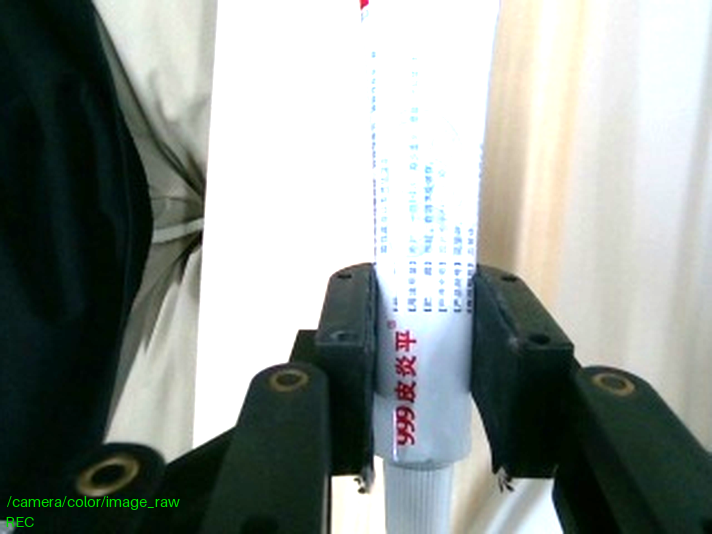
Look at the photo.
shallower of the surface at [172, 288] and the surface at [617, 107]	The surface at [617, 107].
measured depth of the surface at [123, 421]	30.9 cm.
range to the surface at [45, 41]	27.8 cm.
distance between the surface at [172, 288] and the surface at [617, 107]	27.3 cm.
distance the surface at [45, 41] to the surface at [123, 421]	22.9 cm.
